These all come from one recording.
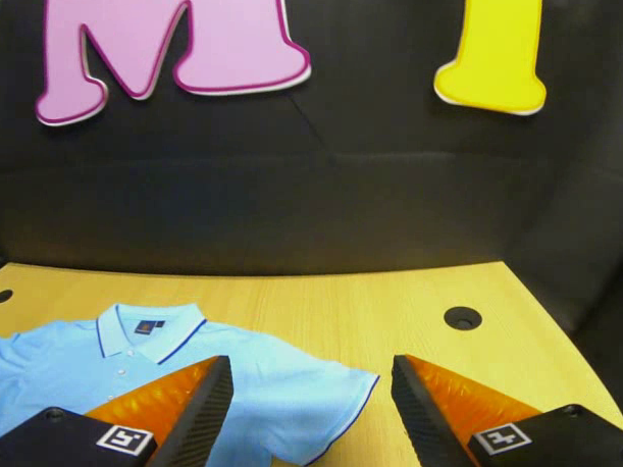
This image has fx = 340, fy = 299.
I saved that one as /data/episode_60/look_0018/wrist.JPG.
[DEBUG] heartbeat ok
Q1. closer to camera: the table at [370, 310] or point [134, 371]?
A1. Point [134, 371].

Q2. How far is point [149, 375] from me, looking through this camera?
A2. Around 31.4 centimeters.

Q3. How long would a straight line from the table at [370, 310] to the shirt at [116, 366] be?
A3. Around 34.5 centimeters.

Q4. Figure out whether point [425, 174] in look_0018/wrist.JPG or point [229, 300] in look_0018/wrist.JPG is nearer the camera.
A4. Point [425, 174] in look_0018/wrist.JPG.

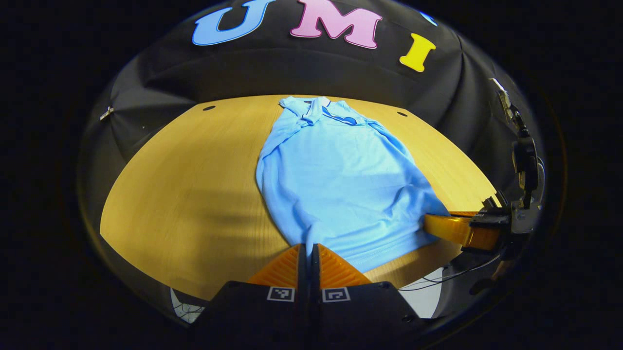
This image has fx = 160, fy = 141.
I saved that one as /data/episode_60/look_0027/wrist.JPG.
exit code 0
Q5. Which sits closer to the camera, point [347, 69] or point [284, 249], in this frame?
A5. Point [284, 249].

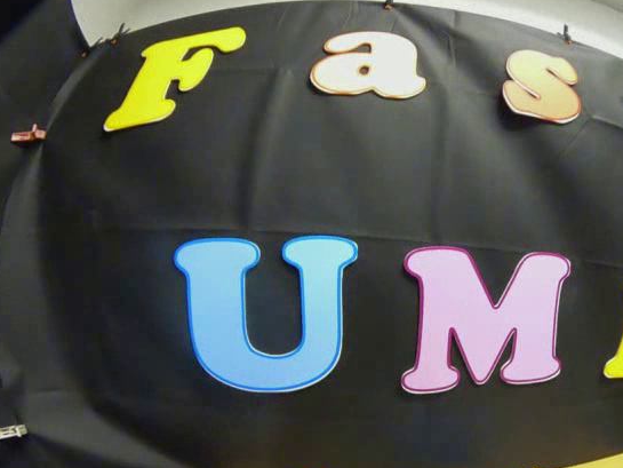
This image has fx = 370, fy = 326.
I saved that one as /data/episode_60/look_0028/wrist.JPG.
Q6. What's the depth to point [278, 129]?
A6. Around 72.8 centimeters.

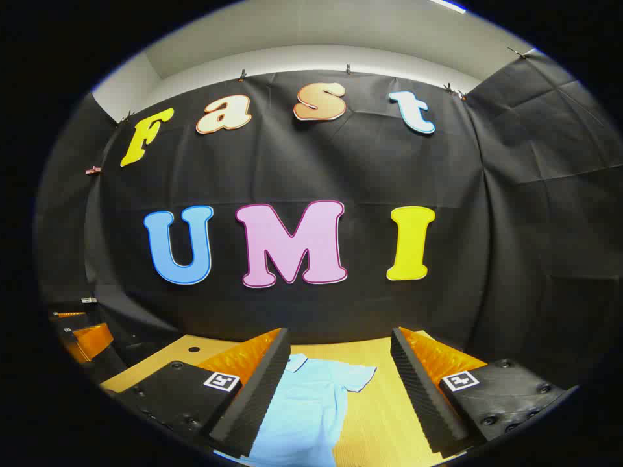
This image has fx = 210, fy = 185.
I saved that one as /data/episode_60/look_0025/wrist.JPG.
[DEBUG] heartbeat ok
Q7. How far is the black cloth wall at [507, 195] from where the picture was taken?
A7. Around 50.9 centimeters.

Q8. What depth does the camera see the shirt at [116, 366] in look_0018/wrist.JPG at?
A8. Around 32.3 centimeters.

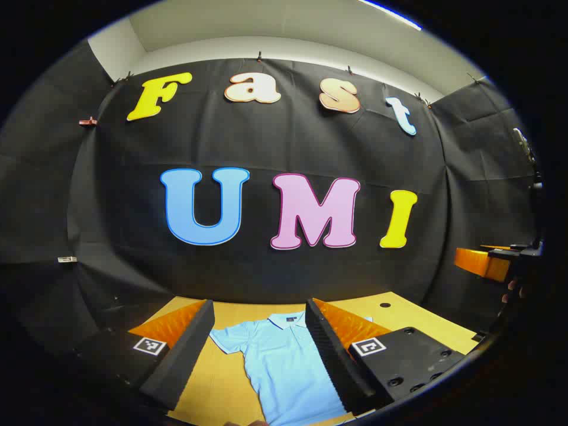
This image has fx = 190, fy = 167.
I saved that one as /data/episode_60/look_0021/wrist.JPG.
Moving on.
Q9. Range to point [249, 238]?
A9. Around 68.0 centimeters.

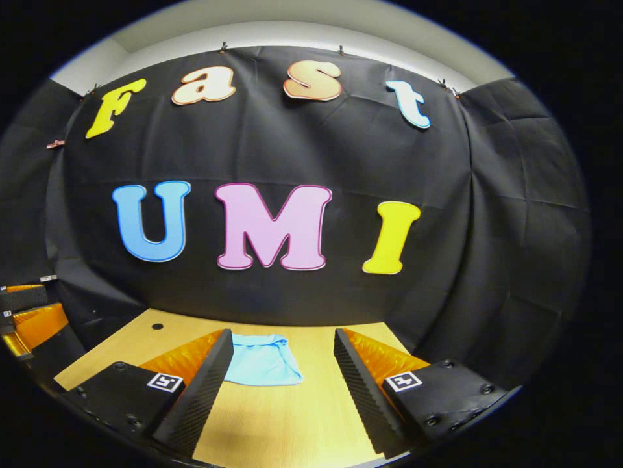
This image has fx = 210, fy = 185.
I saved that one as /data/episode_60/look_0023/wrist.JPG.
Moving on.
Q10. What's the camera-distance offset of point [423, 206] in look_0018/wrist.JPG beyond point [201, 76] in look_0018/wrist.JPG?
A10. Around 12.2 centimeters.

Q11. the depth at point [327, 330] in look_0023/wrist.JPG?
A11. Around 76.6 centimeters.

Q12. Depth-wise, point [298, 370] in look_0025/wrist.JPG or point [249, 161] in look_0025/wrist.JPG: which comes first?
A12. Point [298, 370] in look_0025/wrist.JPG.

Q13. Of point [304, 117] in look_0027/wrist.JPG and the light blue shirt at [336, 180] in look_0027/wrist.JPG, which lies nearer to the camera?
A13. The light blue shirt at [336, 180] in look_0027/wrist.JPG.

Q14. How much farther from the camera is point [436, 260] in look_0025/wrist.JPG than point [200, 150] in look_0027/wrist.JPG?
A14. 41.5 centimeters.

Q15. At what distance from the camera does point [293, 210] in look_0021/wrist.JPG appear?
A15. Around 68.9 centimeters.

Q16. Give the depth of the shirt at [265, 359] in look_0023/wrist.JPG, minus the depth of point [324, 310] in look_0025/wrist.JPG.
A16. -14.7 centimeters.

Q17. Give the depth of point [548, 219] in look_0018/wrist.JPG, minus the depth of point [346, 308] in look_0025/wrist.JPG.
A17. -25.8 centimeters.

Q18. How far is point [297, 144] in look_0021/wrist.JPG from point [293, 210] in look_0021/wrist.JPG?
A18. Around 29.4 centimeters.

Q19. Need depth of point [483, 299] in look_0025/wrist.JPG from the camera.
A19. Around 59.1 centimeters.

